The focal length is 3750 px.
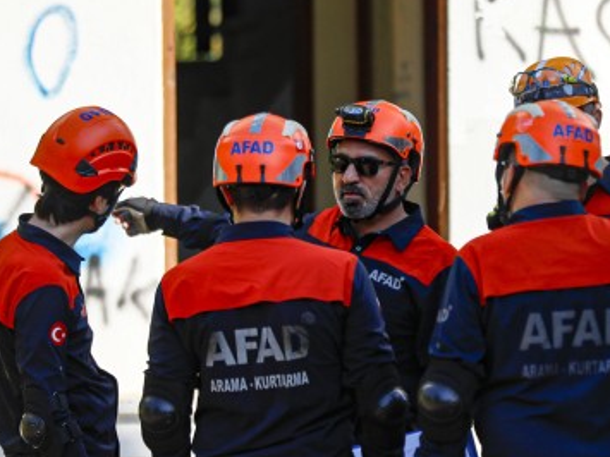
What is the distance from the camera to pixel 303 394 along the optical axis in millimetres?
9686

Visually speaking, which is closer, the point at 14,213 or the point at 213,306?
the point at 213,306

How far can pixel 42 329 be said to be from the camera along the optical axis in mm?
10297

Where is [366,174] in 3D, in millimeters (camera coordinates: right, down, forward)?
(192, -168, 11649)

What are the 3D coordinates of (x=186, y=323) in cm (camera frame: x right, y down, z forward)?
(-31, 25, 979)

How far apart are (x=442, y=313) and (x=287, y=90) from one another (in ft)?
49.7

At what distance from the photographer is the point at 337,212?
40.0ft

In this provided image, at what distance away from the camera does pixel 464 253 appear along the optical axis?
9.56 metres

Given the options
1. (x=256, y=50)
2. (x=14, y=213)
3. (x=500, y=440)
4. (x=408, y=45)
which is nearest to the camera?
(x=500, y=440)

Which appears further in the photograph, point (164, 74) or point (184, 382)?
point (164, 74)

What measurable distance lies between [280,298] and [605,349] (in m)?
0.86

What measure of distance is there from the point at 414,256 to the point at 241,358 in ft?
6.57

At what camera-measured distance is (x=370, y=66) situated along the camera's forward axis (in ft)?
73.8

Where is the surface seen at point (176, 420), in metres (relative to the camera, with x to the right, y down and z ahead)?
(-0.34, 0.50, 9.88)

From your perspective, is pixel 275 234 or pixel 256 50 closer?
pixel 275 234

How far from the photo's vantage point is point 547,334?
939 cm

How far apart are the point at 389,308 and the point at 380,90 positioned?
10484 mm

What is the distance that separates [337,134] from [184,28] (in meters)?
18.3

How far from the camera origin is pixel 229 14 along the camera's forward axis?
27.3 meters

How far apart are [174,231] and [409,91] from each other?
8057 mm

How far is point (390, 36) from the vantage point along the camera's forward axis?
2113 cm

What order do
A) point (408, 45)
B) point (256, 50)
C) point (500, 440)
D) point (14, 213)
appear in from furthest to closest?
point (256, 50) > point (408, 45) > point (14, 213) > point (500, 440)

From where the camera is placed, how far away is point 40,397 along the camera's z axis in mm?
10264
